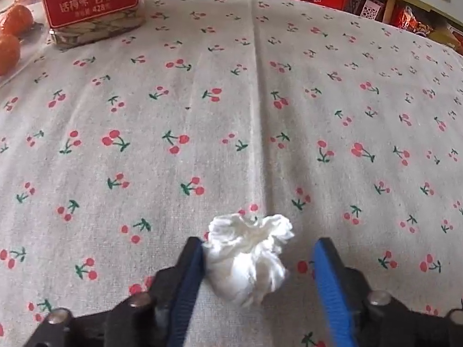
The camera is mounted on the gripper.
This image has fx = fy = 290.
1. From this photo, how wide is the white tissue at [245, 268]? Use centimeters. Leave out the unit.
3.0
